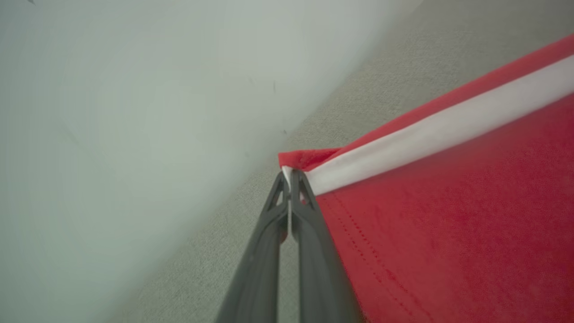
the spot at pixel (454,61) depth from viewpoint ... 24.2cm
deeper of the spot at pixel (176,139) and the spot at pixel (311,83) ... the spot at pixel (311,83)
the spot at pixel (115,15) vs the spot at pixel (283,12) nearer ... the spot at pixel (115,15)
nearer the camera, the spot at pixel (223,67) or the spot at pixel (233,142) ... the spot at pixel (223,67)
